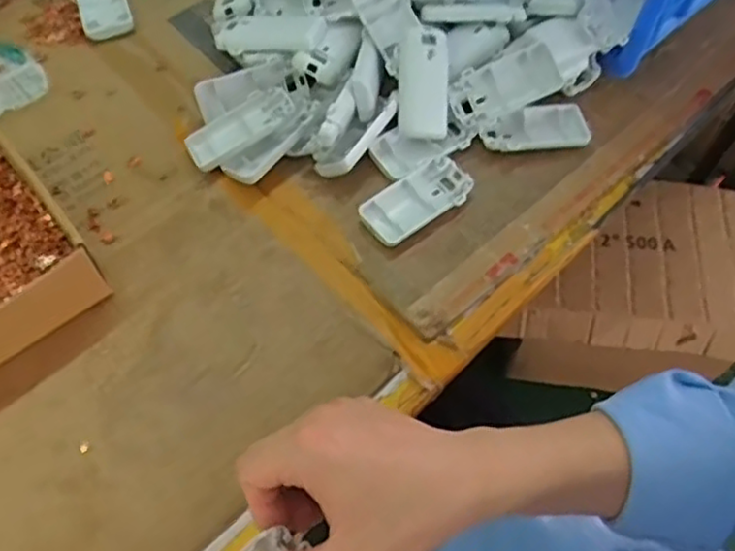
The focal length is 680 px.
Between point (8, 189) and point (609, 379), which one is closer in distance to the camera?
point (8, 189)

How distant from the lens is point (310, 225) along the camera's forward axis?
1.802 ft

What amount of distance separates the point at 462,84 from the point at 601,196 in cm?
15.1

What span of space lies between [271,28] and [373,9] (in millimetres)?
89

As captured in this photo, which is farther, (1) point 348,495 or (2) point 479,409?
(2) point 479,409

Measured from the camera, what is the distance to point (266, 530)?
0.351m

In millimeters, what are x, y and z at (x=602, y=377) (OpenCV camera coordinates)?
(392, 171, 1142)

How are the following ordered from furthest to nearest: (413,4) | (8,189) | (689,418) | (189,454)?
(413,4) > (8,189) > (189,454) > (689,418)

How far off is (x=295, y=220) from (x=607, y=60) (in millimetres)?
319

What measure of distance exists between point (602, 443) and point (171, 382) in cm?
29.6

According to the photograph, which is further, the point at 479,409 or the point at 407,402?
the point at 479,409

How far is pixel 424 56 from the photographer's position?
56.5 cm

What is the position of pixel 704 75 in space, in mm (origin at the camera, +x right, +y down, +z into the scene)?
(317, -188, 643)

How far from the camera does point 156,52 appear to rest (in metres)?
0.627

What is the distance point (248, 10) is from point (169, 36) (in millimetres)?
82

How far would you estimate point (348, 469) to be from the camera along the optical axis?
1.053ft

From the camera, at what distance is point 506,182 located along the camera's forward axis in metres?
0.575

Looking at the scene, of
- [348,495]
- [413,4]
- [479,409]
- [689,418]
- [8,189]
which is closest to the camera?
[348,495]

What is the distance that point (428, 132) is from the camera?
0.585 meters

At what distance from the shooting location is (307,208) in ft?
1.829

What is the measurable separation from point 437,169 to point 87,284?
286 millimetres

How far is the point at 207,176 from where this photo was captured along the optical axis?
22.33 inches

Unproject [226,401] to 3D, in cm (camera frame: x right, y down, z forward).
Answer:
(-10.0, 8.9, 48.3)
